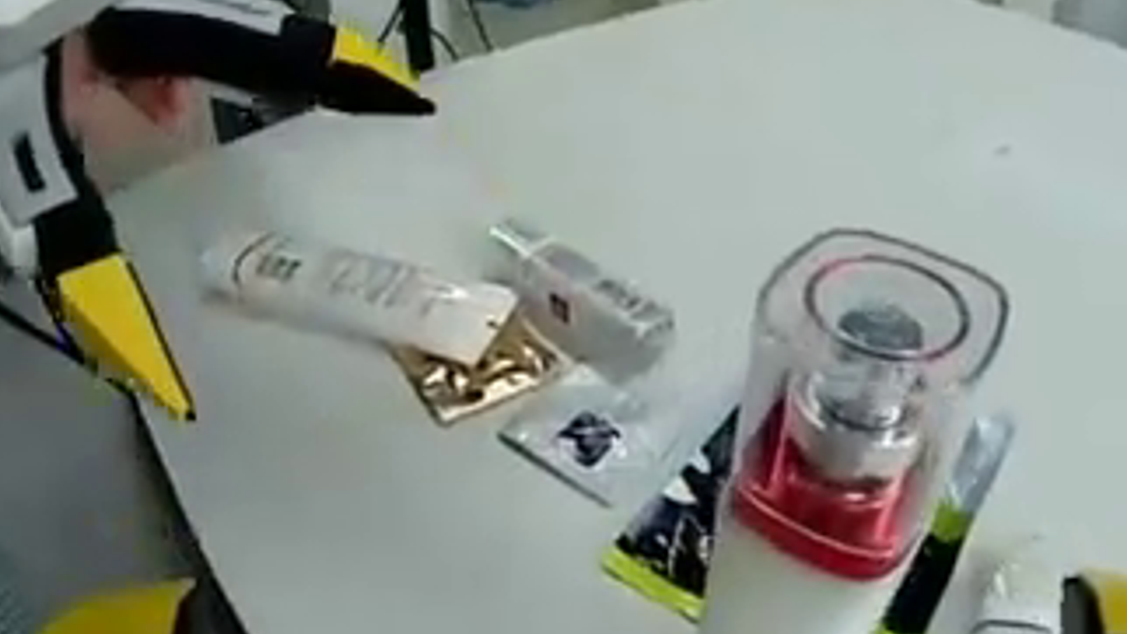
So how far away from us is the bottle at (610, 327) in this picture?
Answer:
About 33.4 cm.
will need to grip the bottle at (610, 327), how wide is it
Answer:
Just about 4.1 cm.
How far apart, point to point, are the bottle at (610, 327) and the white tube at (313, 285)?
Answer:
Straight line: 15.7 cm.
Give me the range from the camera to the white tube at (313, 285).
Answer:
Estimated at 35.5 cm.
